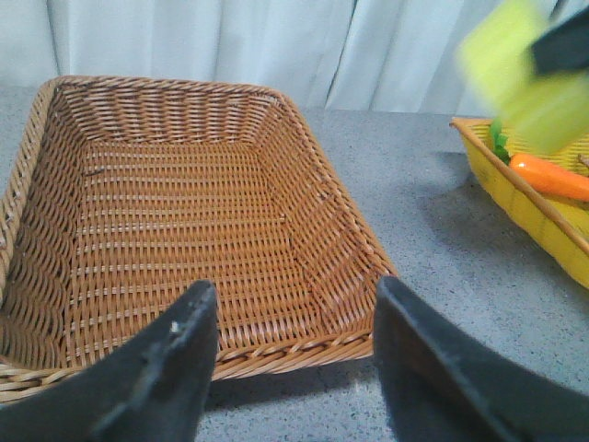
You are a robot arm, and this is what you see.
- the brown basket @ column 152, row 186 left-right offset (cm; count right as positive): -12.4
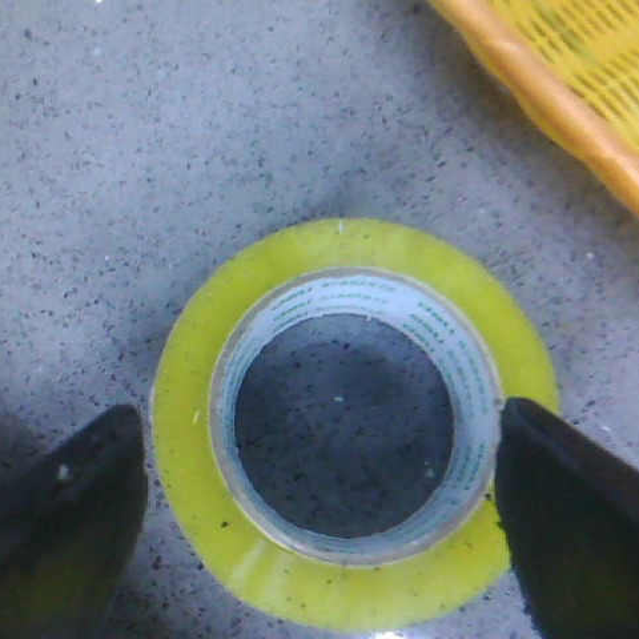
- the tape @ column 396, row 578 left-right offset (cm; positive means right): 2.0
